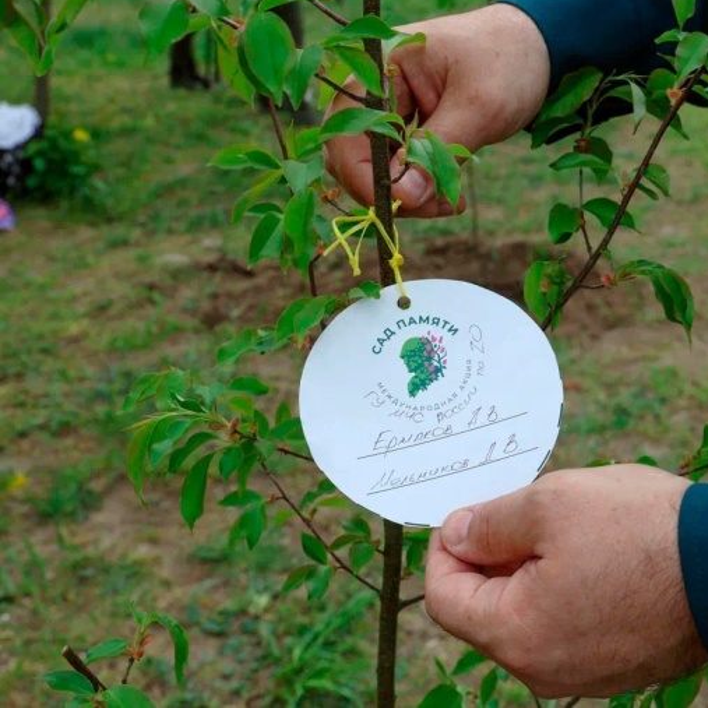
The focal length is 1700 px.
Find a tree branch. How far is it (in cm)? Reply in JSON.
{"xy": [647, 161], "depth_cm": 110.6}
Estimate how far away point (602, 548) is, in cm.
92.7
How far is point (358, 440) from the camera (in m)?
0.985
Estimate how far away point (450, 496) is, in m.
0.994
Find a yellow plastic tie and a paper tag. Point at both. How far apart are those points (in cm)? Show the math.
Yellow plastic tie: at (360, 236), depth ≈ 100.4 cm
Paper tag: at (430, 400), depth ≈ 98.9 cm
Difference across the image ≈ 10.5 cm
Depth difference = 100.4 - 98.9 = 1.5 cm
Straight-line distance = sqrt(difference across the image^2 + depth difference^2) = sqrt(10.5^2 + 1.5^2) = 10.6 cm
